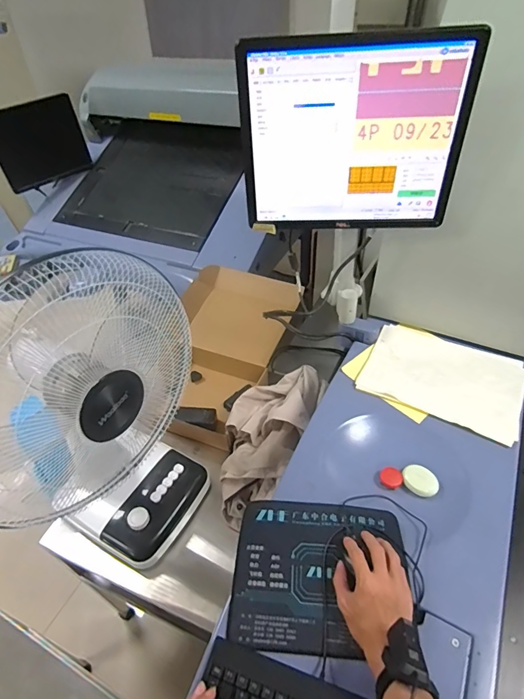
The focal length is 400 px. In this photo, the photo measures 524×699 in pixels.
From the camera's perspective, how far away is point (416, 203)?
0.739 m

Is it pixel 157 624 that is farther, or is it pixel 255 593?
pixel 157 624

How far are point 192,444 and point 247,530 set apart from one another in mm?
462

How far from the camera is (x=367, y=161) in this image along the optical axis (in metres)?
0.699

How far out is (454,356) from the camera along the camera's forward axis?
904mm

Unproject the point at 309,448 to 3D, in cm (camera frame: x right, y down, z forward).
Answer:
(8.9, 18.5, 75.1)

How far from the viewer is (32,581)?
1.476 metres

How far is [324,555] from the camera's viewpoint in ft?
2.004

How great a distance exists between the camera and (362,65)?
2.001 feet

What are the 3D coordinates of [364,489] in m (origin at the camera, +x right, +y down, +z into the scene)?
(0.181, 0.247, 0.706)

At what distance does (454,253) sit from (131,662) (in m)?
1.508

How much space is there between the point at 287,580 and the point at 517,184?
810 millimetres

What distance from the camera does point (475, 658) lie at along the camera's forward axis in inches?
20.39

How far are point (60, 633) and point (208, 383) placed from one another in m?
1.000

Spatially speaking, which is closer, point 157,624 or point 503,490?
point 503,490

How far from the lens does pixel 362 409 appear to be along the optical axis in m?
0.819

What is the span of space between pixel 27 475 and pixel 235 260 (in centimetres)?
97.8

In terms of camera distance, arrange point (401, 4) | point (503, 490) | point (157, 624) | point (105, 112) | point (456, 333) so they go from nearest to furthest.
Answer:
point (503, 490) → point (456, 333) → point (401, 4) → point (157, 624) → point (105, 112)

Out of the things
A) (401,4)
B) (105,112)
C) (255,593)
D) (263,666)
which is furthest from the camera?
(105,112)

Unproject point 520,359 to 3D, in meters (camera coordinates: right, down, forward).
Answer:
(0.573, 0.023, 0.886)

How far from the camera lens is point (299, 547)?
62.4 centimetres

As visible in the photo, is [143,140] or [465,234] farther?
[143,140]

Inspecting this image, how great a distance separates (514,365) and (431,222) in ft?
1.246
